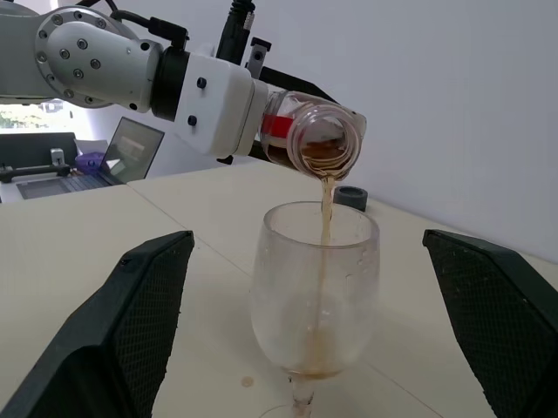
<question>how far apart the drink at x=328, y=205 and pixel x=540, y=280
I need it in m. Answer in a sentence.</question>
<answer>The estimated distance from pixel x=540, y=280 to the drink at x=328, y=205 is 0.128 m.</answer>
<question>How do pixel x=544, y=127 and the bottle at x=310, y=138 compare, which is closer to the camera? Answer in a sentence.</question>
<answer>Of pixel x=544, y=127 and the bottle at x=310, y=138, the one in front from the camera's view is the bottle at x=310, y=138.</answer>
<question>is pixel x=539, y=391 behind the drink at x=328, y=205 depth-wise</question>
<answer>No.</answer>
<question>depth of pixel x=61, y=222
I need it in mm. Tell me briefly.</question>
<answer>The range from the camera to pixel x=61, y=222 is 528 mm.</answer>
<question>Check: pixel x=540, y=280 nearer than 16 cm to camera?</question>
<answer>Yes.</answer>
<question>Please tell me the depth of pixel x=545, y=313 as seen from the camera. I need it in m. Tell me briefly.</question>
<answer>Pixel x=545, y=313 sits 0.061 m from the camera.</answer>
